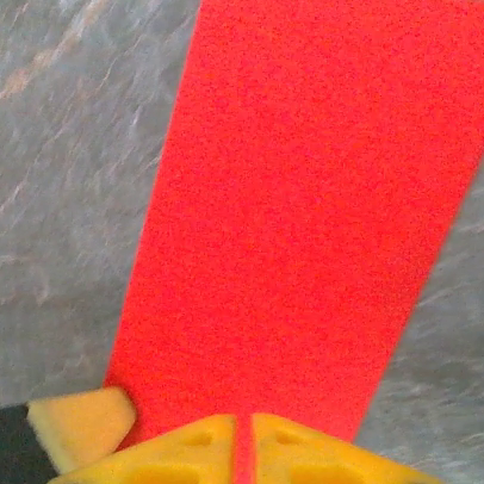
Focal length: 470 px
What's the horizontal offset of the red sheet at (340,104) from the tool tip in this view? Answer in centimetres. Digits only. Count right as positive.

2.7

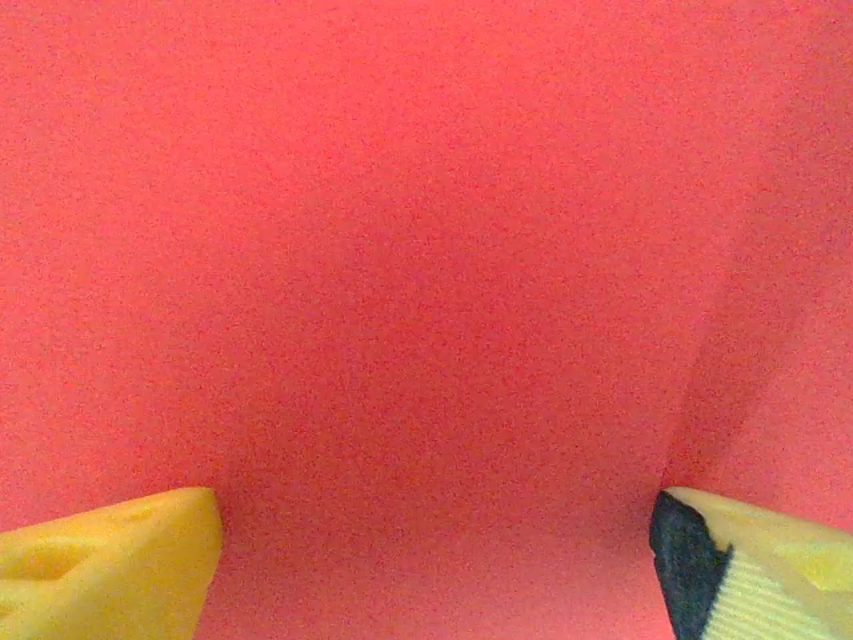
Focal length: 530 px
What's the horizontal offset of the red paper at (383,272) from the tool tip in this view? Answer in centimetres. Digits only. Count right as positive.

-0.7

